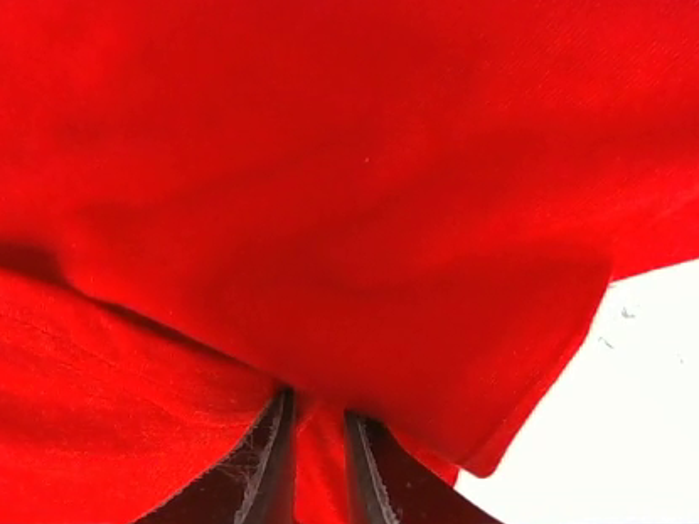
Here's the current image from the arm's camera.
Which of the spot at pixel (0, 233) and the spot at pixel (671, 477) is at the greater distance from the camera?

The spot at pixel (671, 477)

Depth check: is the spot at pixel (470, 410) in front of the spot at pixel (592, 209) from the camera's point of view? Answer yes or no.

No

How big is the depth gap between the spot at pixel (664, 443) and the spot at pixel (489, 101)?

~1.6 in

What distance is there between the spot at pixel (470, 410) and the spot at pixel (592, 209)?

~1.8 in

